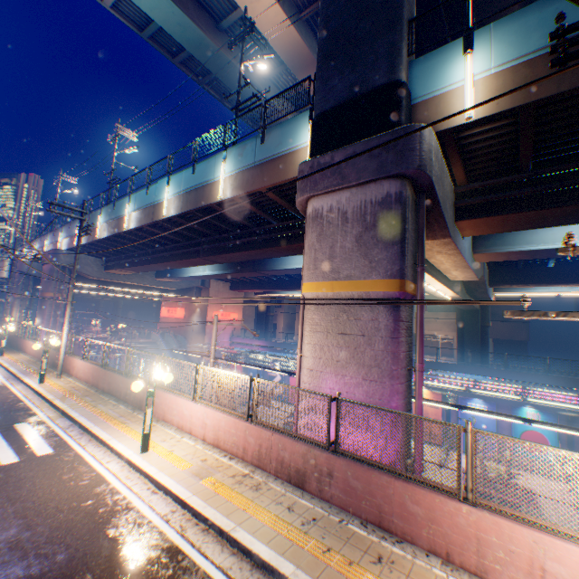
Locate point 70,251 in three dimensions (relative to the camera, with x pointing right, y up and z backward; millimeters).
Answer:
(-21124, 3702, -27875)

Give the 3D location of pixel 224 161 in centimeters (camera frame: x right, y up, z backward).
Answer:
(-309, 612, -1384)

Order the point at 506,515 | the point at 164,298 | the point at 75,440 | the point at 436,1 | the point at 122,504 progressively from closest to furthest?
the point at 506,515 → the point at 122,504 → the point at 75,440 → the point at 436,1 → the point at 164,298

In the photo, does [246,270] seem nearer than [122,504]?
No

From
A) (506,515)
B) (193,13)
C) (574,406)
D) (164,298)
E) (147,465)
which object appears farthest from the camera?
(164,298)

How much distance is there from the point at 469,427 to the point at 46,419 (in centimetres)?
1321

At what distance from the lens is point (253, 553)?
15.8 ft

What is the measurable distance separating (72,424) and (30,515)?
16.6 feet

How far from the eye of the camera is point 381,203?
26.3ft

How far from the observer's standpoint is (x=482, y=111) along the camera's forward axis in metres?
7.44

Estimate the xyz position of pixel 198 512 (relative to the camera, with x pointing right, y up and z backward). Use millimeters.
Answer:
(-1807, -4432, -5754)

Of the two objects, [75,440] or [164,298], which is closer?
[75,440]

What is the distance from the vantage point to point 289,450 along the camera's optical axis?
274 inches

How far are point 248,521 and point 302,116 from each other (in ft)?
41.2

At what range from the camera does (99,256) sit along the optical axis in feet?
96.1

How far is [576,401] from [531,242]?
9643mm

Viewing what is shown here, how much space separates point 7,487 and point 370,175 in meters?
11.6

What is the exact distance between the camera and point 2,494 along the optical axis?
6.17m

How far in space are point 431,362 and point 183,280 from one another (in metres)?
29.8

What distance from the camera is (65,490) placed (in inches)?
253

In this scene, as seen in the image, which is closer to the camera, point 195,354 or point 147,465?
point 147,465

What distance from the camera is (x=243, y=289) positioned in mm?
41188

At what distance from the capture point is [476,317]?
3209 cm
